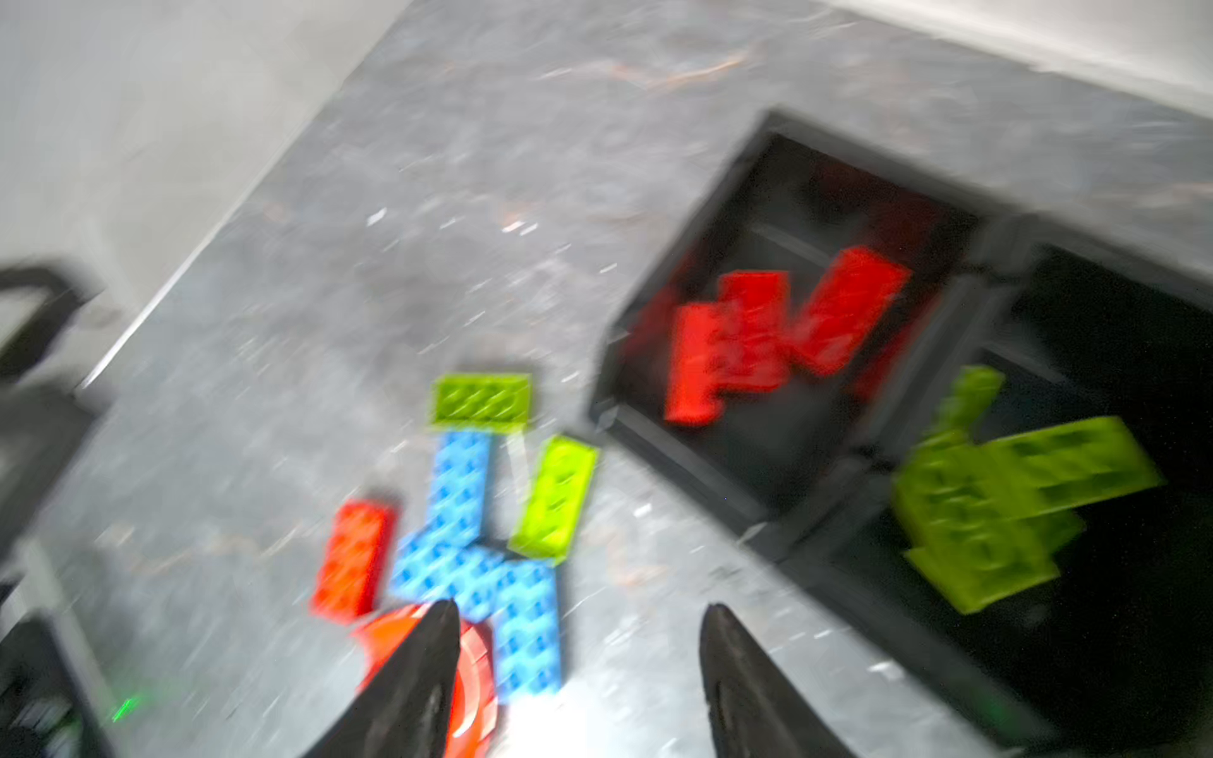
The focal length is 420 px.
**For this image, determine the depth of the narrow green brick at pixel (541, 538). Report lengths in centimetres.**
Close to 25.4 centimetres.

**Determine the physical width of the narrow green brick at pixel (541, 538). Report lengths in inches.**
1.3 inches, roughly.

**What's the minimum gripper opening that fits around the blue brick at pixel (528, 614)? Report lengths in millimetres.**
Close to 37 millimetres.

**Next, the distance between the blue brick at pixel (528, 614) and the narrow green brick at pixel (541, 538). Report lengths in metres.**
Close to 0.038 metres.

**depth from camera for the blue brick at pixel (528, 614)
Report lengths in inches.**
Close to 9.2 inches.

